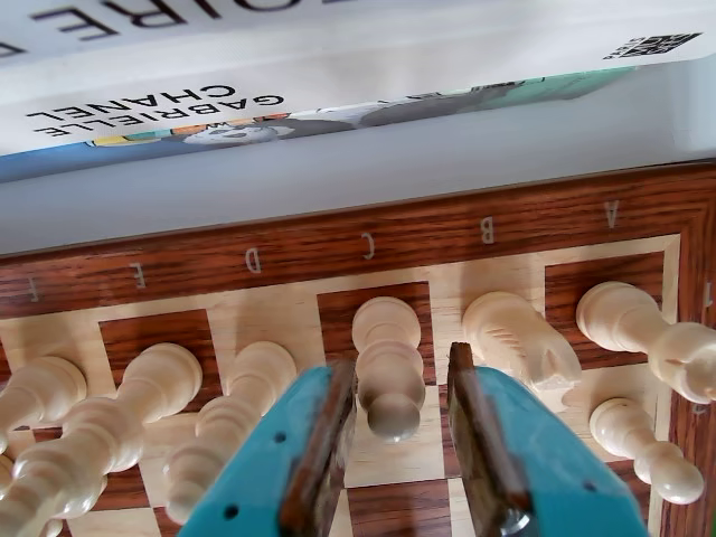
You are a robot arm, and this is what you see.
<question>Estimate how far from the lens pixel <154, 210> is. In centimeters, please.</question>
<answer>The distance between the lens and pixel <154, 210> is 18.1 centimetres.</answer>
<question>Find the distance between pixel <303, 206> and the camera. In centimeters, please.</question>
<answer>The camera sees pixel <303, 206> at a depth of 18.1 centimetres.</answer>
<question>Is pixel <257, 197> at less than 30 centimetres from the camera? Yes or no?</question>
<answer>yes</answer>
